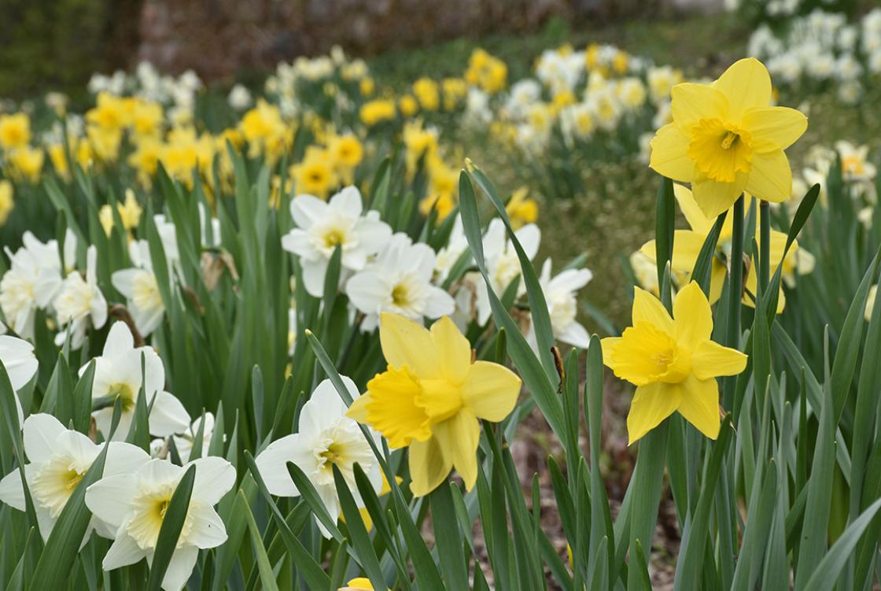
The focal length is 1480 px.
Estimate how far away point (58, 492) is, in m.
0.81
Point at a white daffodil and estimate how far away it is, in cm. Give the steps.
Pixel: (321, 450)
Opposite edges: (294, 496), (354, 385)
Apparent size = sqrt((354 - 294)**2 + (496 - 385)**2) = 126 px
Actual size ~ 7.0 cm
Distance from the camera = focal length * actual size / apparent size = 1480 * 7.0 / 126 = 82.2 cm
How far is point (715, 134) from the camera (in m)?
0.75
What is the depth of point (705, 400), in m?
0.72
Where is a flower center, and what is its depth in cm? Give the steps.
Pixel: (650, 356)
Opposite edges: (615, 347), (691, 367)
Apparent size = sqrt((691 - 615)**2 + (367 - 347)**2) = 79 px
Actual size ~ 3.8 cm
Distance from the camera = focal length * actual size / apparent size = 1480 * 3.8 / 79 = 71.2 cm
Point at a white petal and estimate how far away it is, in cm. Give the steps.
Pixel: (279, 464)
Opposite edges: (272, 493), (293, 434)
Apparent size = sqrt((293 - 272)**2 + (493 - 434)**2) = 63 px
Actual size ~ 3.5 cm
Distance from the camera = focal length * actual size / apparent size = 1480 * 3.5 / 63 = 82.2 cm
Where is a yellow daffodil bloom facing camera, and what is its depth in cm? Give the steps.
Pixel: (434, 399)
Opposite edges: (410, 319), (468, 489)
Apparent size = sqrt((468 - 410)**2 + (489 - 319)**2) = 180 px
Actual size ~ 8.4 cm
Distance from the camera = focal length * actual size / apparent size = 1480 * 8.4 / 180 = 69.1 cm
